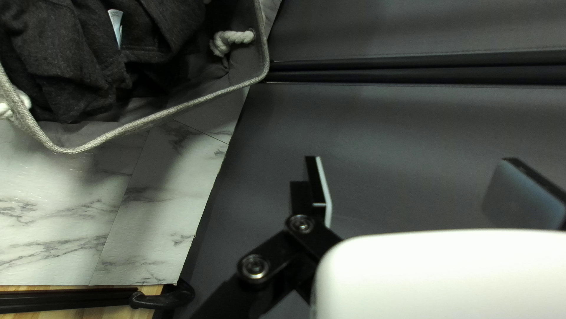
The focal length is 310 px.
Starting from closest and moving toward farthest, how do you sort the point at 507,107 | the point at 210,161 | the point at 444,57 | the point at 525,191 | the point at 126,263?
1. the point at 525,191
2. the point at 507,107
3. the point at 444,57
4. the point at 126,263
5. the point at 210,161

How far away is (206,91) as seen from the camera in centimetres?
47.3

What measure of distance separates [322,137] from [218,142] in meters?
0.197

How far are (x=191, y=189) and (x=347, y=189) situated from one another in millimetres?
275

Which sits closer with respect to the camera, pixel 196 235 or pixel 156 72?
pixel 156 72

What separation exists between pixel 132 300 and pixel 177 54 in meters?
0.385

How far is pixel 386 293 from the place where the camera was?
0.211 ft

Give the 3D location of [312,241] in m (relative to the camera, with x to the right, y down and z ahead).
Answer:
(0.011, 0.025, 0.097)

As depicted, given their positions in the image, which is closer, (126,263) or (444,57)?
(444,57)

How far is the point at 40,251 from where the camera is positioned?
1.338 feet

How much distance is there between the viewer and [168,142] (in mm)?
506

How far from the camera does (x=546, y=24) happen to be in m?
0.359

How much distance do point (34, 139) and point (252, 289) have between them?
1.352 feet

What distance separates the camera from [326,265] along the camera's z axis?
0.073 meters

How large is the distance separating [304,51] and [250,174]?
25.3cm

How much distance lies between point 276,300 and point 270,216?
41.7 centimetres

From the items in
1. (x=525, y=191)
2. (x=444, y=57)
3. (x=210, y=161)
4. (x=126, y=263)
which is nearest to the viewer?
(x=525, y=191)

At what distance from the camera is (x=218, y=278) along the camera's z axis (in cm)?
54.7

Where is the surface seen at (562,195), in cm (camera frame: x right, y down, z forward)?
(10.0, 1.3, 10.9)

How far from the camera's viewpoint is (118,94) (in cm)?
40.8

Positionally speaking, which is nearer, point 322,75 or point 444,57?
point 444,57

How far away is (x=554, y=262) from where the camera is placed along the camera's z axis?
0.225 feet

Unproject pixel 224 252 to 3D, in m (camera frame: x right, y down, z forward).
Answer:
(-0.092, 0.165, 0.555)
